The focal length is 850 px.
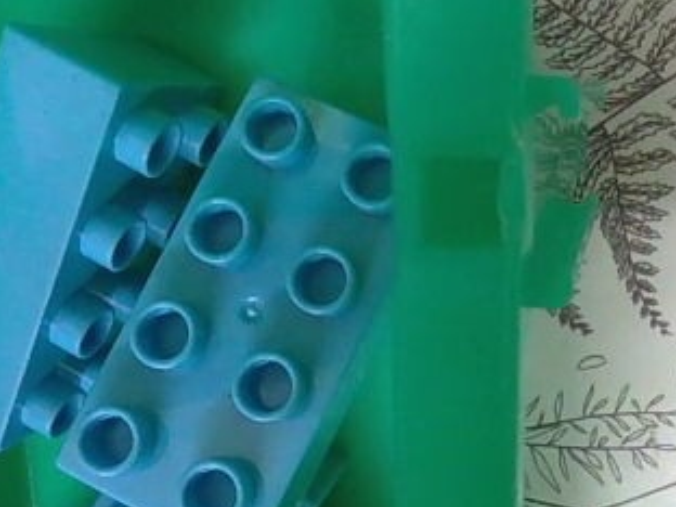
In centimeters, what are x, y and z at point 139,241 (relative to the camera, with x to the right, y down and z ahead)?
(-2.9, -0.2, 13.0)

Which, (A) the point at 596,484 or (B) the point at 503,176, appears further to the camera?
(A) the point at 596,484

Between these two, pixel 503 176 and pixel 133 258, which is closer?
pixel 503 176

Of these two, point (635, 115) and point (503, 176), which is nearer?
point (503, 176)

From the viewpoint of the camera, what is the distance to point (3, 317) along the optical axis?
0.429 ft

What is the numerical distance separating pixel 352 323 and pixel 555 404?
0.156 feet

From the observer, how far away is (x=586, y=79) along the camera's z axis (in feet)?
0.433

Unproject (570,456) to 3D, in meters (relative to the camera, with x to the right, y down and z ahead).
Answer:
(0.041, 0.036, 0.145)

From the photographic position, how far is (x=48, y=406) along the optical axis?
13.6 centimetres

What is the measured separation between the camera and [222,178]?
12.2cm

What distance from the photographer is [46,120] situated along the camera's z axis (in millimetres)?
122

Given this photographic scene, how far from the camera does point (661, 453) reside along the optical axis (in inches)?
5.47

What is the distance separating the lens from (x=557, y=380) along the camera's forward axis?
0.143m

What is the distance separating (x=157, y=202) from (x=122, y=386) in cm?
2.8

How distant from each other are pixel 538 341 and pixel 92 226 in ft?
0.242

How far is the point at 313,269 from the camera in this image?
119 mm

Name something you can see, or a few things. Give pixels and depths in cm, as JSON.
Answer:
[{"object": "green bin", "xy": [453, 113], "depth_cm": 5.5}]

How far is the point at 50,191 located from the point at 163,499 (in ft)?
0.153
